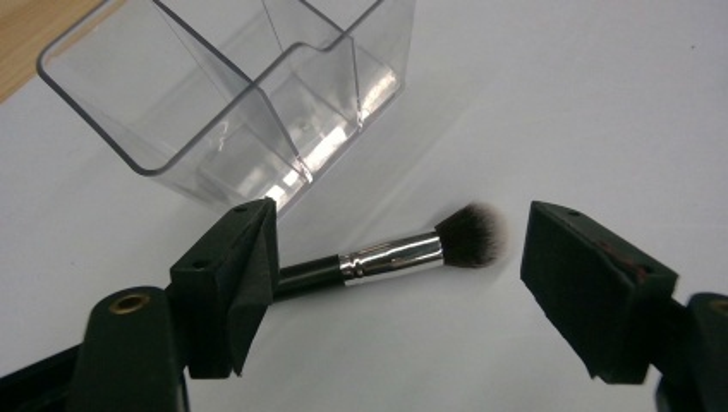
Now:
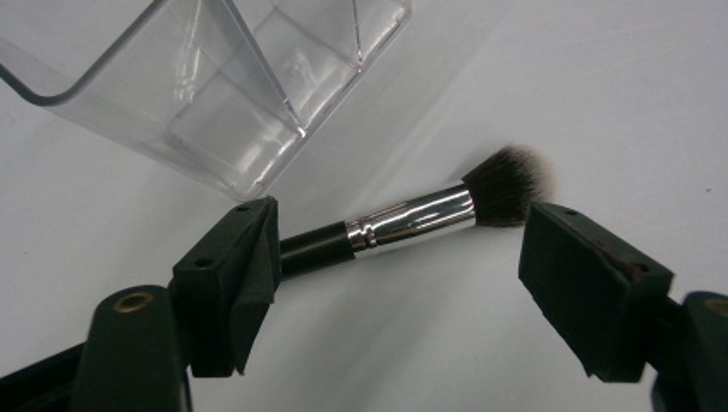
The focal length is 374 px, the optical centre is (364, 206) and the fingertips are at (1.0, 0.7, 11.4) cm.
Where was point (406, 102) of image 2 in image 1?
[395, 159]
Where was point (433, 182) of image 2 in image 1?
[412, 228]
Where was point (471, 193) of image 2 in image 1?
[440, 239]
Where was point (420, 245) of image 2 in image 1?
[399, 278]
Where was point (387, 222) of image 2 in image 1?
[372, 258]
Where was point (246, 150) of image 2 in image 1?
[260, 188]
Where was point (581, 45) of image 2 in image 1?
[540, 122]
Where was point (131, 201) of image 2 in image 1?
[161, 227]
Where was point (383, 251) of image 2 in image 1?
[368, 281]
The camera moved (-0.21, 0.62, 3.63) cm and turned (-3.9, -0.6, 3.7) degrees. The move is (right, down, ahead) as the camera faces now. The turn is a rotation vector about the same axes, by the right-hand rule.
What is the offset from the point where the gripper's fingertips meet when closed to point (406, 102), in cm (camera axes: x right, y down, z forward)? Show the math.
Same point in image 1: (395, 159)
Lens distortion: small
Corrected for the turn = (395, 159) rotated by (3.9, 0.6, -3.7) degrees = (395, 131)
Shift in y = 131 - 102 = 29 px
Pixels from centre = 131 - 206 = -75 px
Depth = (focal length * move down - pixels from centre * move ahead) / shift = (374 * 0.62 - (-75) * 3.63) / 29 = (231.88 - (-272.25)) / 29 = 504.13 / 29 = 17.4 cm
Right of the camera = (x - centre x) * depth / focal length = (406 - 364) * 17.4 / 374 = 2.0 cm
Down from the camera = (y - centre y) * depth / focal length = (102 - 206) * 17.4 / 374 = -4.8 cm
From the fingertips = (right, down, depth) - fingertips = (2.0, -4.8, 17.4) - (1.0, 0.7, 11.4) = (1.0, -5.5, 6.0) cm
Would closing now pinch that exact spot? no
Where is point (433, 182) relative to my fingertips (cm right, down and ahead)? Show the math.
Same point in image 1: (412, 228)
Lens distortion: small
Corrected for the turn = (412, 228) rotated by (3.9, 0.6, -3.7) degrees = (416, 199)
Shift in x = 416 - 433 = -17 px
Pixels from centre = 416 - 364 = 52 px
Depth = (focal length * move right - pixels from centre * move ahead) / shift = (374 * (-0.21) - 52 * 3.63) / (-17) = (-78.54 - 188.76) / (-17) = -267.3 / (-17) = 15.7 cm
Right of the camera = (x - centre x) * depth / focal length = (433 - 364) * 15.7 / 374 = 2.9 cm
Down from the camera = (y - centre y) * depth / focal length = (182 - 206) * 15.7 / 374 = -1.0 cm
From the fingertips = (right, down, depth) - fingertips = (2.9, -1.0, 15.7) - (1.0, 0.7, 11.4) = (1.9, -1.7, 4.3) cm
Would closing now pinch that exact spot? no
